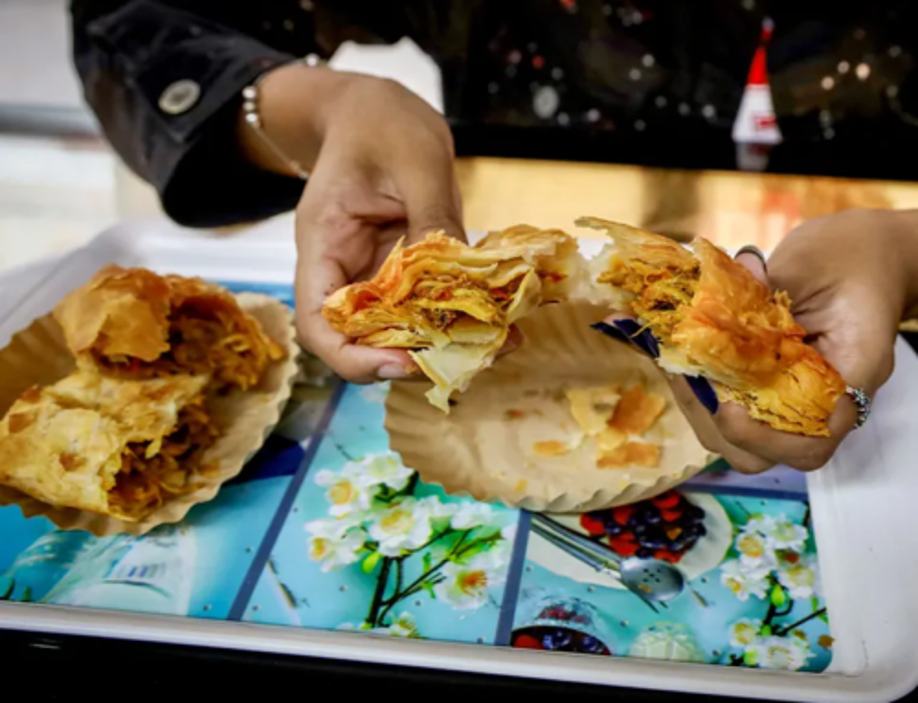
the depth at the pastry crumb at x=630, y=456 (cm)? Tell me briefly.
Around 59.3cm.
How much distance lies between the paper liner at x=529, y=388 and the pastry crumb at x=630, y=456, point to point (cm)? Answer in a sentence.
That's roughly 6.5cm.
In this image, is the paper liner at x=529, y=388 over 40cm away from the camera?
Yes.
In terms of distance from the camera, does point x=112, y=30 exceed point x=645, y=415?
Yes.
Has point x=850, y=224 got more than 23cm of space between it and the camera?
Yes.
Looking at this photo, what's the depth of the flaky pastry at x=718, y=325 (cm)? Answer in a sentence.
It's about 49.2cm away.
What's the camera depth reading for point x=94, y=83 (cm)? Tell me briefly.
Approximately 75.3cm.
